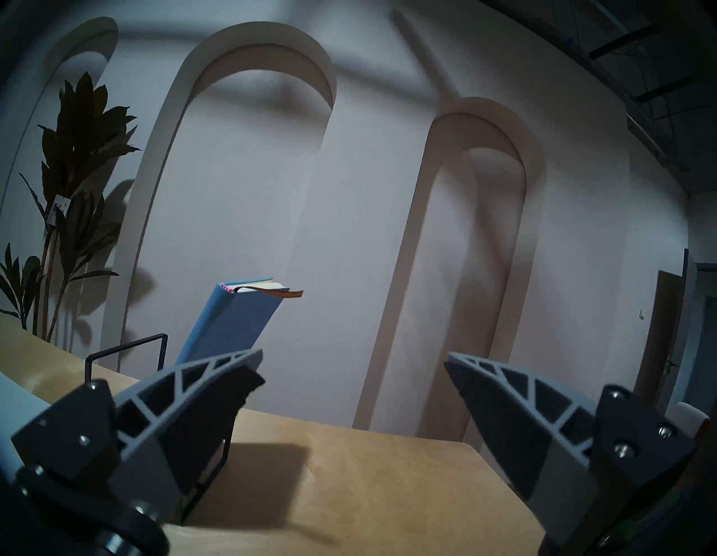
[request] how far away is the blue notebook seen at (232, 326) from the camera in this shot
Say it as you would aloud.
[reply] twenty-one centimetres
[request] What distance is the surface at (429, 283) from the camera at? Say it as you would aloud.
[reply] one hundred fifty-five centimetres
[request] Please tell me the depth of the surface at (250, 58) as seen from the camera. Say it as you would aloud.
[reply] one hundred thirty-four centimetres
